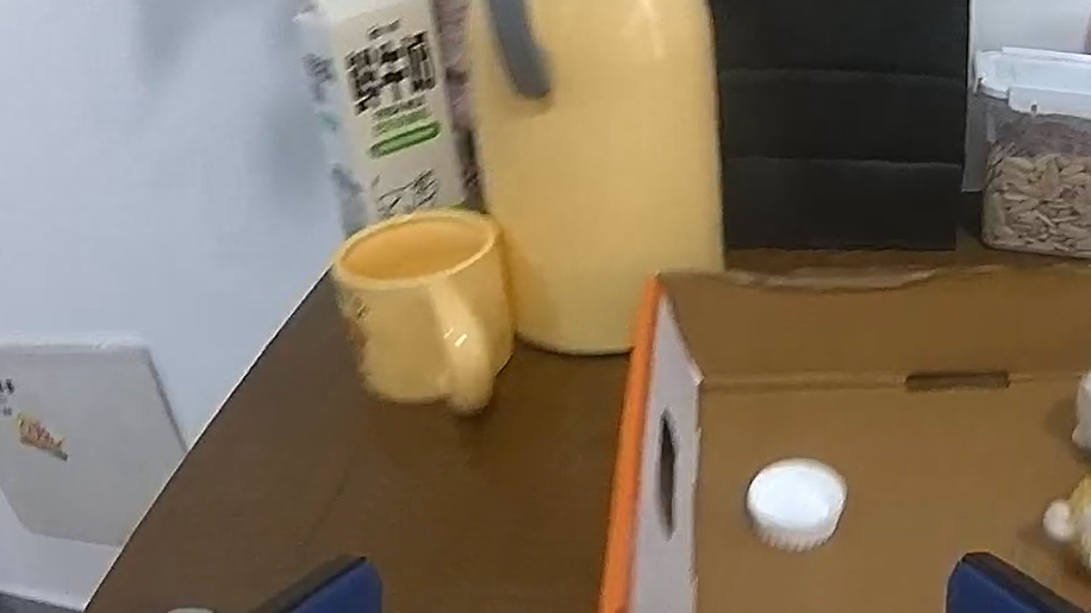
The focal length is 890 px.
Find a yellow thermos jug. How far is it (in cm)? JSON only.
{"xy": [588, 17], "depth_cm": 42.2}
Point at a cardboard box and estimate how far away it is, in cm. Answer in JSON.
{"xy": [933, 388], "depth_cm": 46.6}
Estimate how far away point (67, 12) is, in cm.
68.5
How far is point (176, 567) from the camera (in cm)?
38.0
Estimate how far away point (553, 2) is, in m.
0.42
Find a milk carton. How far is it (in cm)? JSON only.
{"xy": [371, 44], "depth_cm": 51.3}
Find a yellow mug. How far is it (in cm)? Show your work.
Pixel: (410, 324)
Edges: (347, 323), (508, 304)
Apparent size = sqrt((508 - 347)**2 + (323 - 304)**2) = 162 px
Physical size ~ 9.1 cm
Depth = focal length * physical size / apparent size = 890 * 9.1 / 162 = 50.0 cm
